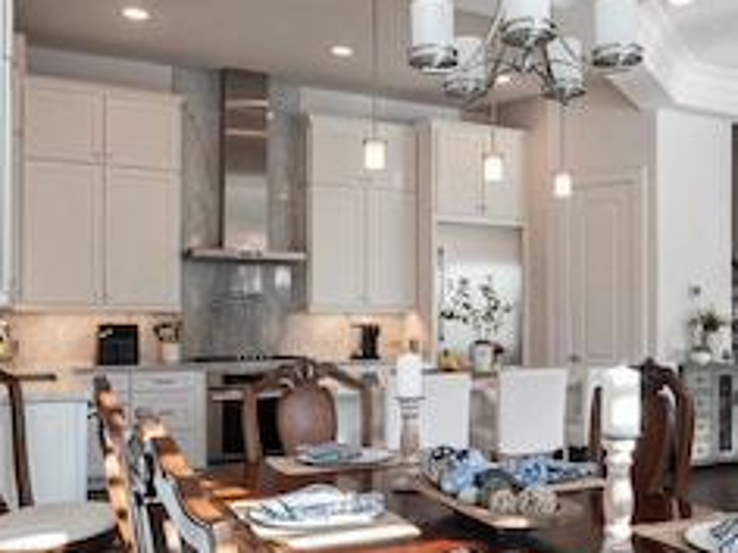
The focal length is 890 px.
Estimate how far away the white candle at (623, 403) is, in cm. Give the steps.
Edges: (622, 365), (621, 439)
Actual size: about 13.7 cm
Size in the image = sqrt((622 - 621)^2 + (439 - 365)^2) = 74 px
Distance from the camera = focal length * actual size / size in the image = 890 * 13.7 / 74 = 164.8 cm
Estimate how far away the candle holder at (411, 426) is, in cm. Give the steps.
Edges: (409, 396), (409, 464)
Actual size: about 21.6 cm
Size in the image = 464 - 396 = 68 px
Distance from the camera = focal length * actual size / size in the image = 890 * 21.6 / 68 = 282.7 cm
